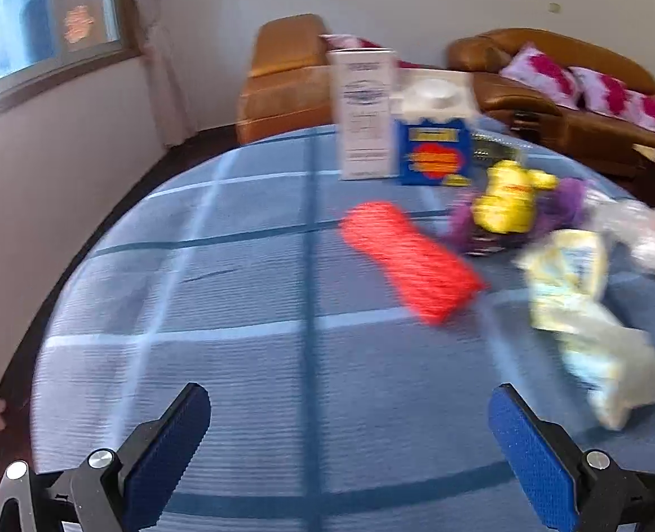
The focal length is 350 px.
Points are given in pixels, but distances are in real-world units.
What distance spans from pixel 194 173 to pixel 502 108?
1.646 metres

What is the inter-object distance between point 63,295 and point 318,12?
246.8 centimetres

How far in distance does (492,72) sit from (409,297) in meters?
2.243

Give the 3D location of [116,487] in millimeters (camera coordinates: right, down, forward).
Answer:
(-49, 49, 56)

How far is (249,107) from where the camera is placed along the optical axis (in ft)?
3.315

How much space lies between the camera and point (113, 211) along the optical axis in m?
1.630

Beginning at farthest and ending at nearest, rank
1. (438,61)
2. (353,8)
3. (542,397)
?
(438,61) → (353,8) → (542,397)

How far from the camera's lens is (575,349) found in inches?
5.62

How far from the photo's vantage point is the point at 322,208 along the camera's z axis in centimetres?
30.2

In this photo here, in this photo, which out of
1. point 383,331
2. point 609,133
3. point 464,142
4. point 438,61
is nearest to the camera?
point 383,331

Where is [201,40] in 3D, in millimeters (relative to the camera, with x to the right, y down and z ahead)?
(-918, -1621, 1995)

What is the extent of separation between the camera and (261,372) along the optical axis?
0.579 feet

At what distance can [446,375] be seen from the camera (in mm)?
164

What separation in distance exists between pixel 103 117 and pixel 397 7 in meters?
1.994

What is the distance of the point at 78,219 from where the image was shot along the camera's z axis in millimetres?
1347

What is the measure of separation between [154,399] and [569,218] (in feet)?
1.015

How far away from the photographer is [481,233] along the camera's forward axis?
222 mm

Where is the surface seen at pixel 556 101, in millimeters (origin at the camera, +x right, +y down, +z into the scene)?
(1297, -989, 1535)

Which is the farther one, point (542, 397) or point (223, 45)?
point (223, 45)

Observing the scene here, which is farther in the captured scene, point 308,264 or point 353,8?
point 353,8

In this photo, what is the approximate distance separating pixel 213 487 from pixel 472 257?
21.4 centimetres

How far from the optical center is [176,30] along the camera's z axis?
190.7 centimetres

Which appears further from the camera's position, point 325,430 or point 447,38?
point 447,38
